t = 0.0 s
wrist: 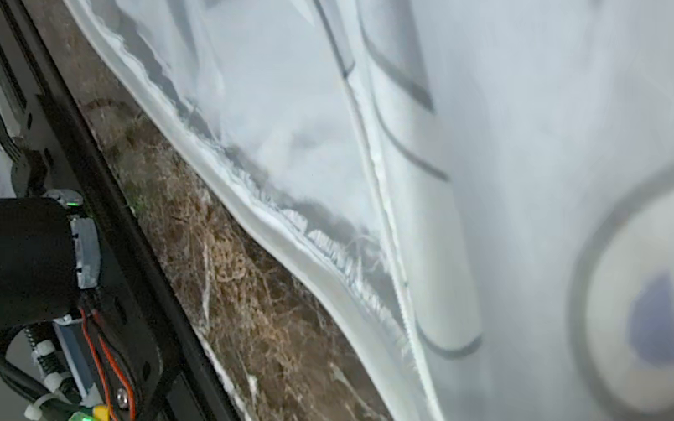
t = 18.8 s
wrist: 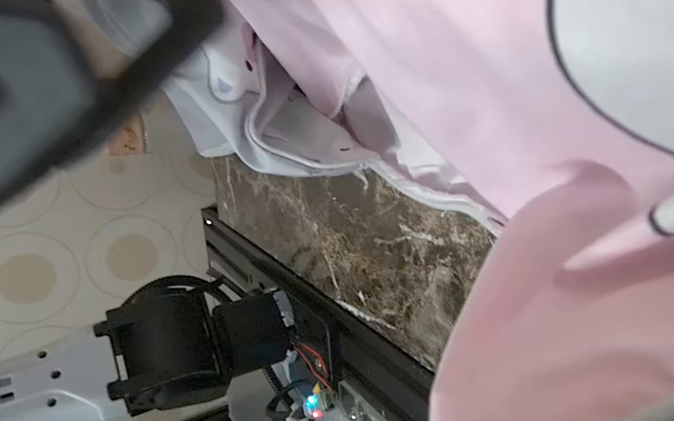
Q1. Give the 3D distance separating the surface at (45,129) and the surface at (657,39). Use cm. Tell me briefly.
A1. 11.2 centimetres or so.

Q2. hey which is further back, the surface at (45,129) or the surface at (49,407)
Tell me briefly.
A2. The surface at (49,407) is the more distant one.

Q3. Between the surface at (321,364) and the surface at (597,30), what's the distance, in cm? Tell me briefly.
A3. About 42.0 centimetres.

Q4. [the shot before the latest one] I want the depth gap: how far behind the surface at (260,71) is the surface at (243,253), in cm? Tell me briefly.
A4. Looks like 3.8 centimetres.

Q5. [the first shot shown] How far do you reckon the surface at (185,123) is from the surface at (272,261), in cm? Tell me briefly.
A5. Estimated: 6.7 centimetres.

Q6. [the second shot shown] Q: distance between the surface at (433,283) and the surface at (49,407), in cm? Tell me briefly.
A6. That's roughly 30.1 centimetres.

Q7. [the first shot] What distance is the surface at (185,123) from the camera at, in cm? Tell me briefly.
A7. Depth: 25.7 centimetres.

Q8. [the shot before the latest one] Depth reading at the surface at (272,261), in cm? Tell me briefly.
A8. Its depth is about 24.0 centimetres.

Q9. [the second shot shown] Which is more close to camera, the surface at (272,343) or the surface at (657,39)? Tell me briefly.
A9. the surface at (657,39)

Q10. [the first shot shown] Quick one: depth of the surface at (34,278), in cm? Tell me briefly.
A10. Estimated at 31.6 centimetres.

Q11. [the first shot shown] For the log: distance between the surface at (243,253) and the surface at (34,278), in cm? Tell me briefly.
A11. They're about 12.5 centimetres apart.

